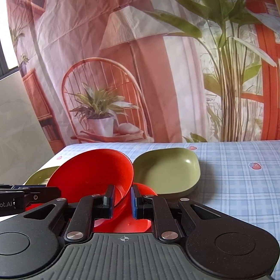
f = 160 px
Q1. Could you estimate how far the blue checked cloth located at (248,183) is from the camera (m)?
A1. roughly 0.262 m

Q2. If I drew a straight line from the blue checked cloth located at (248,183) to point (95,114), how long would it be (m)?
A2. roughly 0.597 m

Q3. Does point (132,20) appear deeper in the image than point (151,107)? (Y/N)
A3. N

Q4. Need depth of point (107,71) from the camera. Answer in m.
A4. roughly 0.531 m

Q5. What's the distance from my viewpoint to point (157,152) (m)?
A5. roughly 0.393 m

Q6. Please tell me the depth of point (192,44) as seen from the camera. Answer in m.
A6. roughly 0.384 m

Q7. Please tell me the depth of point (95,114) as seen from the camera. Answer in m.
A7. roughly 0.656 m

